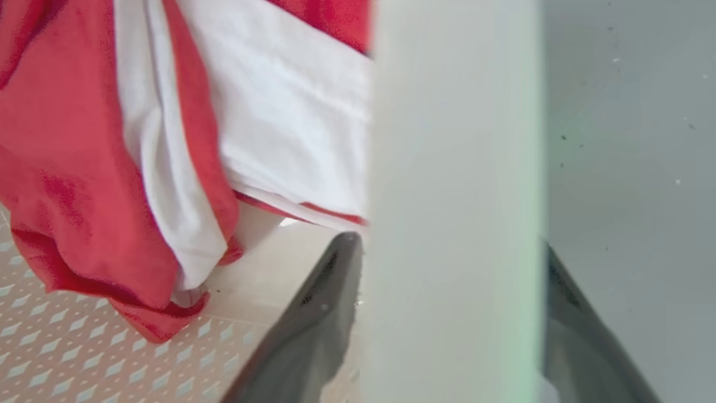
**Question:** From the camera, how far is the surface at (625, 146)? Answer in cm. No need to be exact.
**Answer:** 19 cm

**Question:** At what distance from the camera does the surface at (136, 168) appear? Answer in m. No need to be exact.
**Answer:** 0.19 m

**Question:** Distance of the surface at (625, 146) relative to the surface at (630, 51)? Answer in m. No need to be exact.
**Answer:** 0.04 m

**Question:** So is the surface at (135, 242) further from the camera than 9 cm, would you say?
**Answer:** yes

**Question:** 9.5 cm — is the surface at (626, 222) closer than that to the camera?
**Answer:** no

